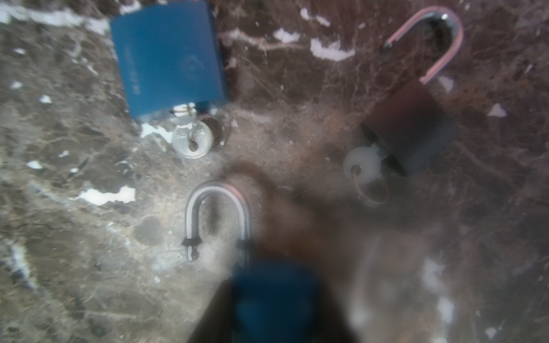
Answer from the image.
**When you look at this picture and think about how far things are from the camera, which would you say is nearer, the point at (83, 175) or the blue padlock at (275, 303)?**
blue padlock at (275, 303)

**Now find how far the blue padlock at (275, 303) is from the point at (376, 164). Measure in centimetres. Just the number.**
7.3

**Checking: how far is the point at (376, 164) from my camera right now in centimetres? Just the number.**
9.4

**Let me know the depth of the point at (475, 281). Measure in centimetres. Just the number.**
10.6

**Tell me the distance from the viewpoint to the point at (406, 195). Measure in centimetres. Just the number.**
10.3

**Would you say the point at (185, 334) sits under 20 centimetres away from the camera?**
yes

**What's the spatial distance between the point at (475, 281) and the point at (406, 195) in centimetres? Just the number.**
5.9

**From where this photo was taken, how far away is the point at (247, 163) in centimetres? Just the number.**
10.3

